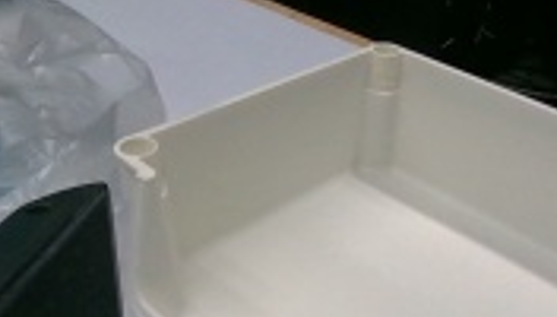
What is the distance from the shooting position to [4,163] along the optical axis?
0.316 m

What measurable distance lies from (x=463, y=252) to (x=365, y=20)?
4.948 feet

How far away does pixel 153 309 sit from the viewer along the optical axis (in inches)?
11.95

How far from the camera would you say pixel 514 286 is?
0.354m

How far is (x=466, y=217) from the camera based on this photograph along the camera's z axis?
15.77 inches

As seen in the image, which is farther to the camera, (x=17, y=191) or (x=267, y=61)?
(x=267, y=61)

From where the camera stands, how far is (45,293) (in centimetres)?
7.6

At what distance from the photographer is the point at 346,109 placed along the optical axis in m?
0.413

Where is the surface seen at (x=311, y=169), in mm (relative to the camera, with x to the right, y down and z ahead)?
(21, 7, 413)

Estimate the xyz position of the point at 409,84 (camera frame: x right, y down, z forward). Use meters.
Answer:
(0.080, -0.045, 0.409)

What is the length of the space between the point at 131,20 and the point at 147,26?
19mm

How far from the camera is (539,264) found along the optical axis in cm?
36.6

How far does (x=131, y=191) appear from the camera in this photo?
0.302 meters

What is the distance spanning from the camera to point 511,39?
2.146m

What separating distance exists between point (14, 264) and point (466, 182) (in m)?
0.352

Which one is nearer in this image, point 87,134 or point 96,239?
point 96,239

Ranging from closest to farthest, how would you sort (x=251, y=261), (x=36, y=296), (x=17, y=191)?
(x=36, y=296) < (x=17, y=191) < (x=251, y=261)

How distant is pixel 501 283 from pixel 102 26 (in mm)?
430

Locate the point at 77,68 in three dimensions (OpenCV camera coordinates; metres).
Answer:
(-0.113, -0.052, 0.405)

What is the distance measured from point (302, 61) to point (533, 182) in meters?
0.267

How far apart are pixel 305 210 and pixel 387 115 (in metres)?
0.079

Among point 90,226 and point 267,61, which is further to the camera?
point 267,61

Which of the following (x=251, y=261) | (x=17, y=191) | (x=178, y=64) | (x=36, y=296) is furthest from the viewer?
(x=178, y=64)
